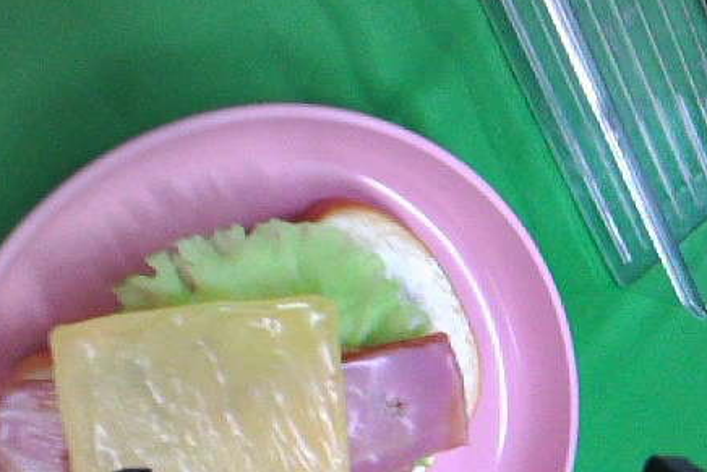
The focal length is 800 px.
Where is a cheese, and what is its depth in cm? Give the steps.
Pixel: (216, 396)
Opposite edges: (71, 468), (346, 433)
Size in pixels = √((346 - 71)² + (468 - 433)²) = 277 px
Physical size ≈ 8.1 cm
Distance = focal length · physical size / size in pixels = 800 · 8.1 / 277 = 23.4 cm
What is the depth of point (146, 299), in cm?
23.1
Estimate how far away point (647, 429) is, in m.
0.357
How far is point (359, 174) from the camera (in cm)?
26.7
